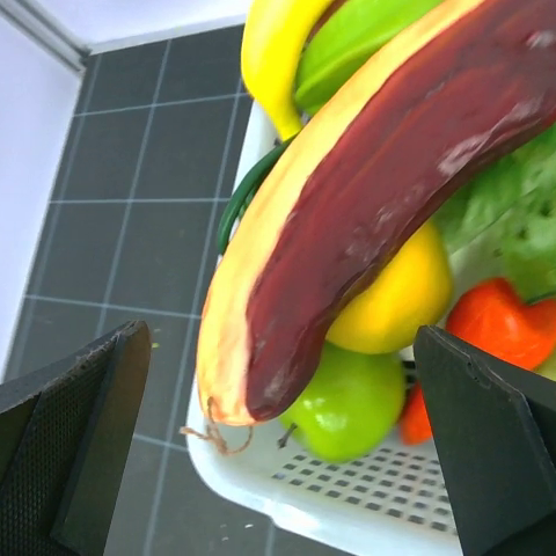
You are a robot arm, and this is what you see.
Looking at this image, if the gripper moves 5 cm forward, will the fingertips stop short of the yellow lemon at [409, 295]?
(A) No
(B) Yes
A

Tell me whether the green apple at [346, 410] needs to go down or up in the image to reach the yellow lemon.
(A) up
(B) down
A

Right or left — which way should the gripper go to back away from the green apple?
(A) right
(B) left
B

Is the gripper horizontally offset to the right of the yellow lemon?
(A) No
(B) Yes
A

